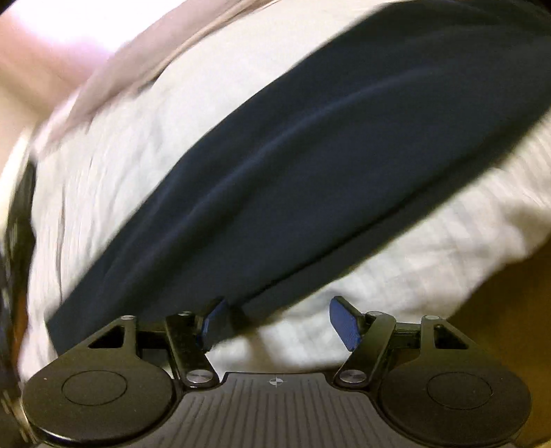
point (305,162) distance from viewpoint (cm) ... 18.1
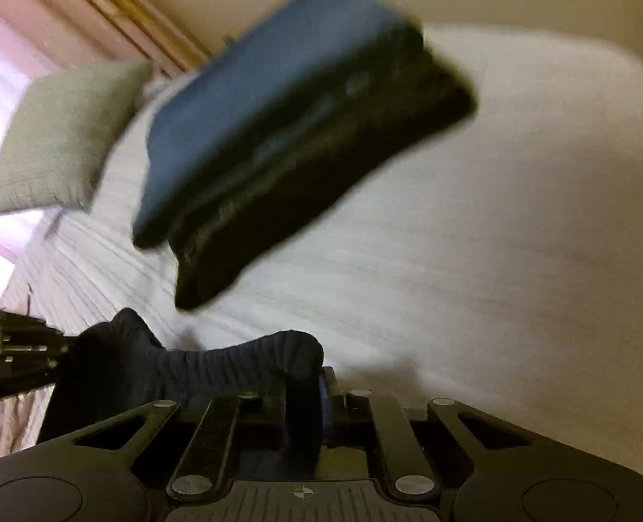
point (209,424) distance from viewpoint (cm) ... 7.6
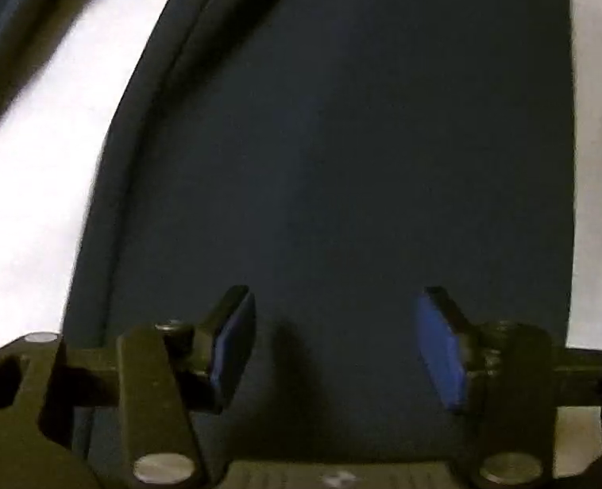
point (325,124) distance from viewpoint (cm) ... 21.8
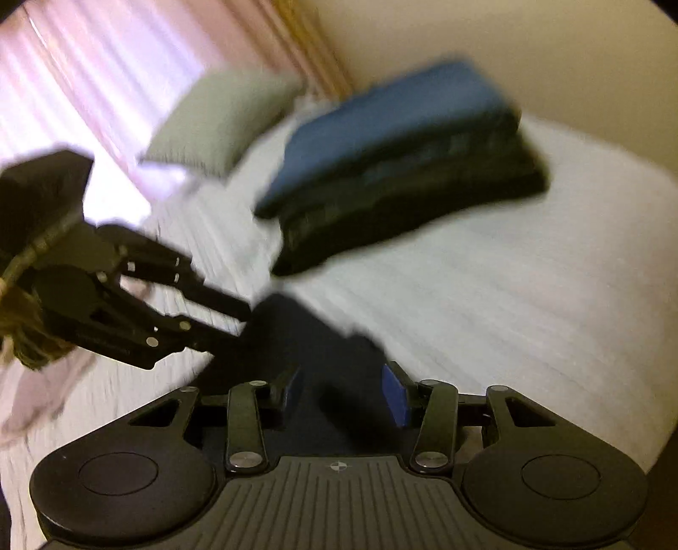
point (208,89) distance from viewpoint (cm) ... 65.3
